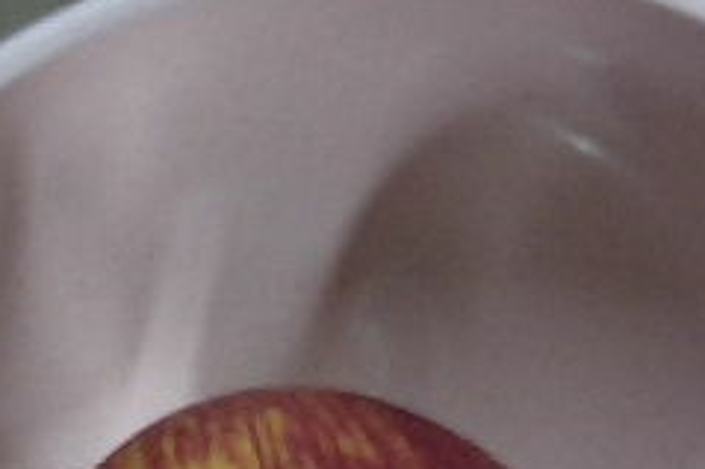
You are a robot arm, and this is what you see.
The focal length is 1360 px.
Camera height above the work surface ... 19.0 cm
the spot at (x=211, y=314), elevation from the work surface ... 0.0 cm
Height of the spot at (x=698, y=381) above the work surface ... 2.2 cm
